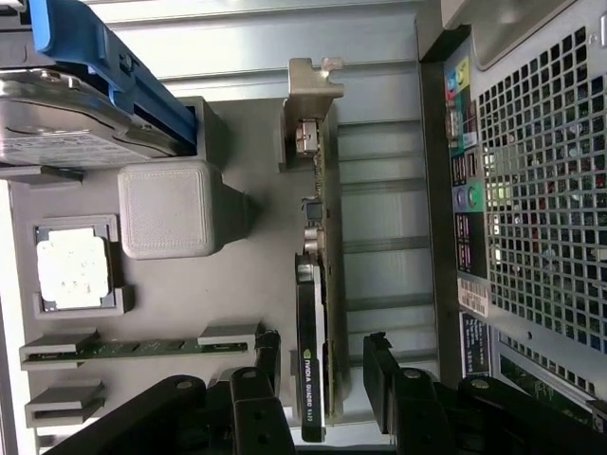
(1) Compare the depth of the surface at 100,178 and the surface at 153,126. Which is farther?
Solution: the surface at 100,178
(2) what depth is the surface at 496,129 at
(in cm)
Solution: about 18.3 cm
(3) Not the pixel distance, the real one: how far is the gpu at pixel 318,238 from the surface at 496,129, in cm?
Solution: about 10.4 cm
